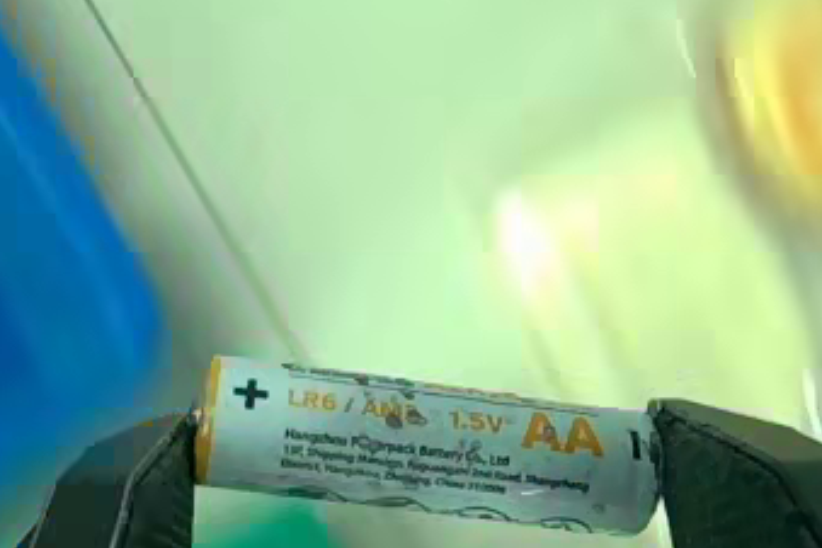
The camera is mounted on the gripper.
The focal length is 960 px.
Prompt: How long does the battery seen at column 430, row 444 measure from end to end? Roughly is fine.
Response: 2 in

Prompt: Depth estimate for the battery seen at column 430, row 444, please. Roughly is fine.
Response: 4 in

